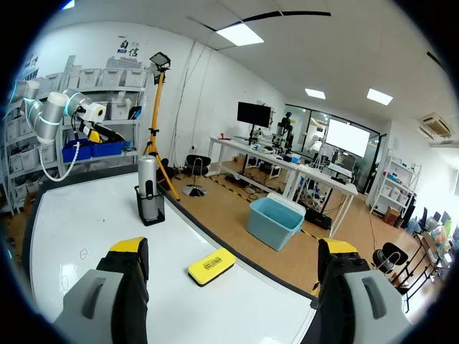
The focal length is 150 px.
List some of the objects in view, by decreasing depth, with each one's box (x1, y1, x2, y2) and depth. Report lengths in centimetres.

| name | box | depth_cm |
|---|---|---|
| black monitor | [237, 102, 271, 128] | 240.1 |
| black stool | [183, 155, 211, 197] | 184.7 |
| yellow tripod | [143, 71, 180, 201] | 177.9 |
| white long table | [208, 136, 298, 199] | 168.1 |
| white projection screen | [326, 119, 370, 158] | 146.1 |
| light blue plastic bin | [247, 198, 304, 251] | 133.1 |
| white long table | [289, 165, 358, 238] | 126.6 |
| black bottle holder | [134, 186, 165, 226] | 37.7 |
| silver cylindrical bottle | [138, 156, 158, 220] | 32.9 |
| yellow whiteboard eraser | [188, 248, 236, 287] | 26.2 |

